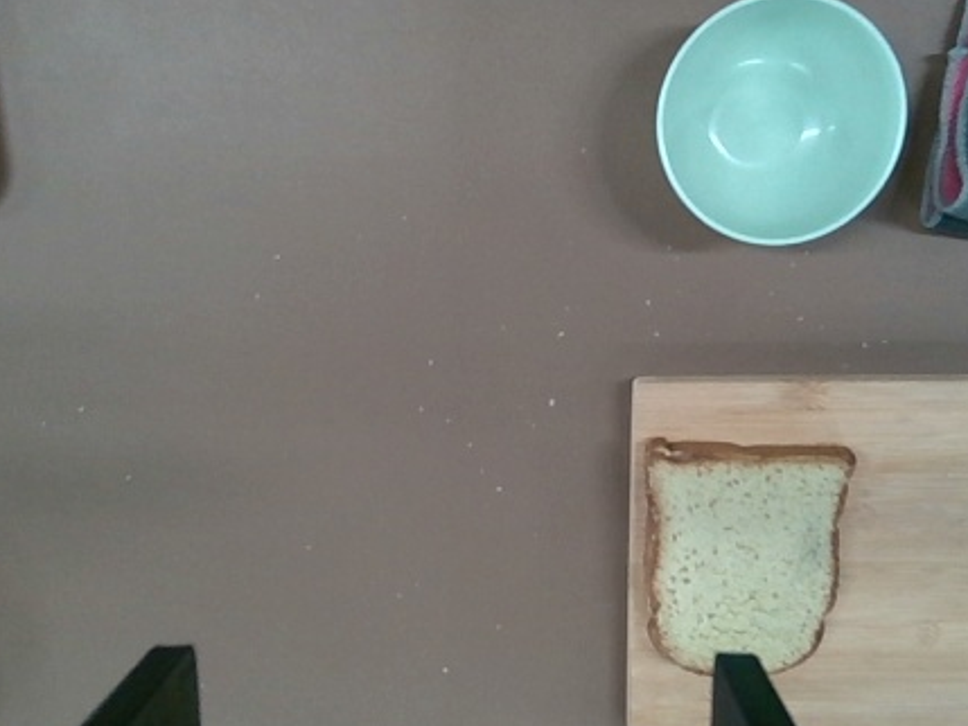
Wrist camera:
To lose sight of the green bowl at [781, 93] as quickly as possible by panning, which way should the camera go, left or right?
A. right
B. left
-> B.
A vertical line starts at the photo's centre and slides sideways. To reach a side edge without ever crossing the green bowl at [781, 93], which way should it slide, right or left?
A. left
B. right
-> A.
